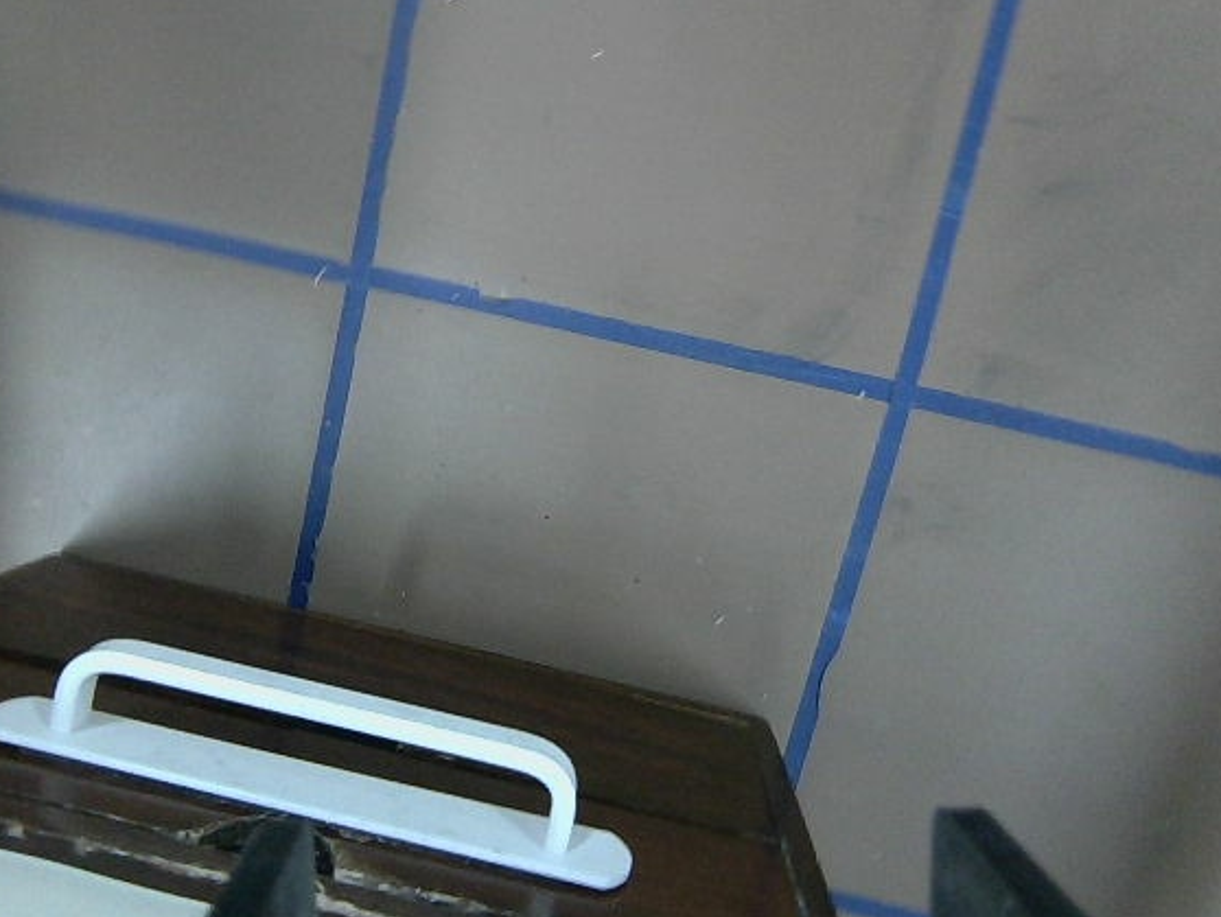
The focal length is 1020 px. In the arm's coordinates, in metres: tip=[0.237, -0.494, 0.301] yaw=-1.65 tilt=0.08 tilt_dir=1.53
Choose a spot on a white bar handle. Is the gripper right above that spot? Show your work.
White bar handle: pixel (464, 738)
Spot straight below the gripper: (623, 516)
Error right in the image ~ -0.049 m
Error up in the image ~ -0.043 m
Image right, in the arm's axes = (cos(yaw), sin(yaw)) = (cos(-1.65), sin(-1.65)) = (-0.079, -0.997)
Image up, in the arm's axes = (-sin(yaw), cos(yaw)) = (0.997, -0.079)
Move = error right * image right + error up * image up = -0.049 * (-0.079, -0.997) + (-0.043) * (0.997, -0.079) = (-0.039, 0.052) m
Goal = tip + move = (0.237, -0.494) + (-0.039, 0.052) = (0.198, -0.442) m
Distance to move = sqrt((-0.039)**2 + 0.052**2) = 0.065 m
Lined up (within 0.02 m)? 0.065 >= 0.02, so no
